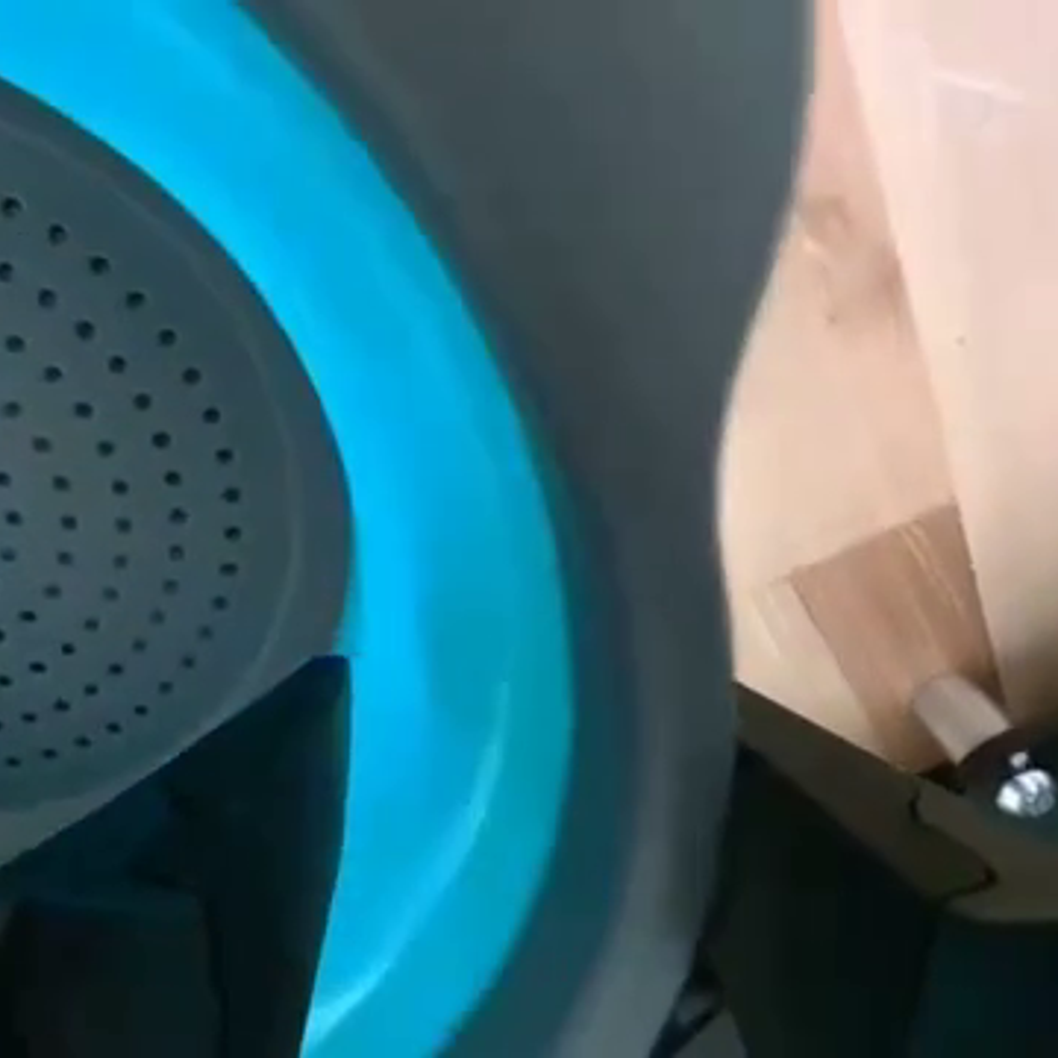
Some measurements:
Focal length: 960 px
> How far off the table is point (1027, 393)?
approximately 0 centimetres
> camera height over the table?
approximately 14 centimetres
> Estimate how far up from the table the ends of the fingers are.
approximately 5 centimetres
